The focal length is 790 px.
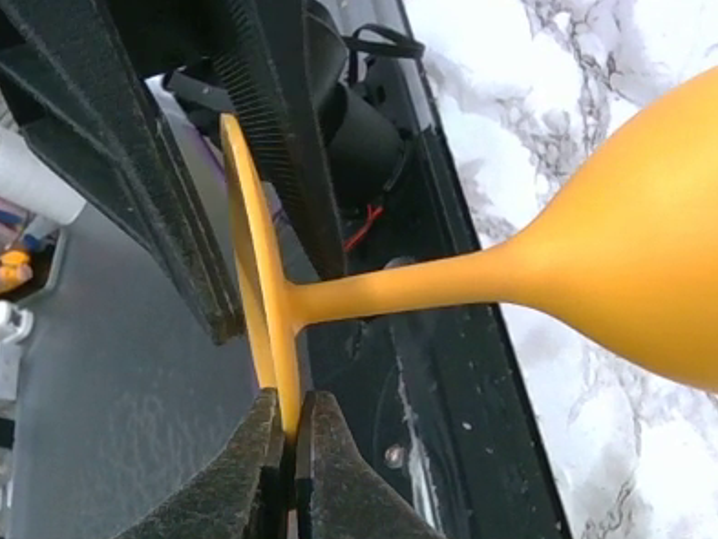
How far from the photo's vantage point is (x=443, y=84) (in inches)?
19.95

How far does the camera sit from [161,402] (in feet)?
1.925

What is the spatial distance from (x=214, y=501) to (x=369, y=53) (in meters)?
0.492

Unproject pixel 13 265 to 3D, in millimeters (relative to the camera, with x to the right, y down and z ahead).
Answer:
(-357, -4, 804)

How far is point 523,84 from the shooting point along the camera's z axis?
1.506 ft

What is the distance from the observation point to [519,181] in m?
0.433

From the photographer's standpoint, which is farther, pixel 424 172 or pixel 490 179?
pixel 424 172

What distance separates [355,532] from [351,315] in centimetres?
7.2

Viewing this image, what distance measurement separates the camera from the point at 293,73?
5.91 inches

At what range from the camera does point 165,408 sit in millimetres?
579

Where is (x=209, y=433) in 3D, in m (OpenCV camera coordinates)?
(-0.102, 0.112, 0.533)

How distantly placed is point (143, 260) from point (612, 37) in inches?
16.88

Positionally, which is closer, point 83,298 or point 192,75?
point 192,75

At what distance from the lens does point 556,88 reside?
44.0cm

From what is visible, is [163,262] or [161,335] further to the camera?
[161,335]

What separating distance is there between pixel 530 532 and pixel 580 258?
234mm

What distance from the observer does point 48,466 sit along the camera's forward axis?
26.25 inches
